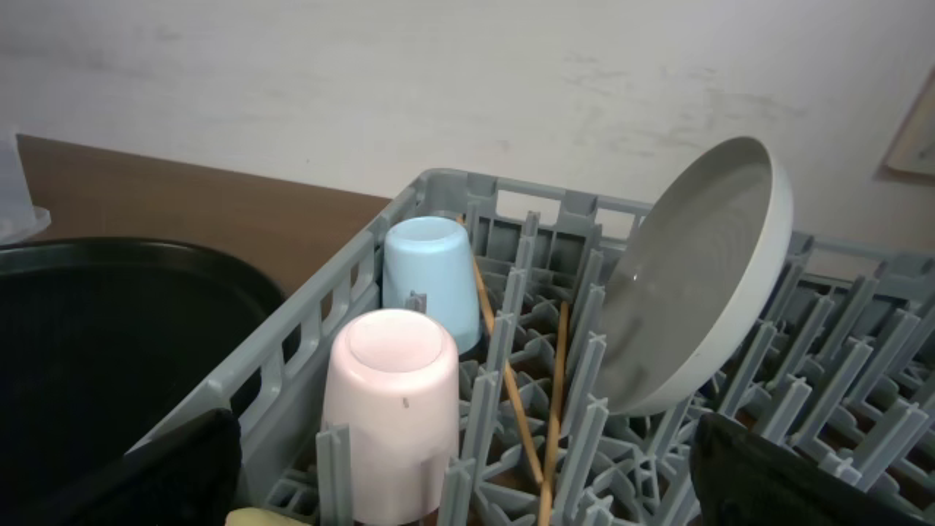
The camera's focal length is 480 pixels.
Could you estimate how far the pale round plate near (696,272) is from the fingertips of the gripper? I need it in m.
0.242 m

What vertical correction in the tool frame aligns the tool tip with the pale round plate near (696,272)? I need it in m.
down: 0.054 m

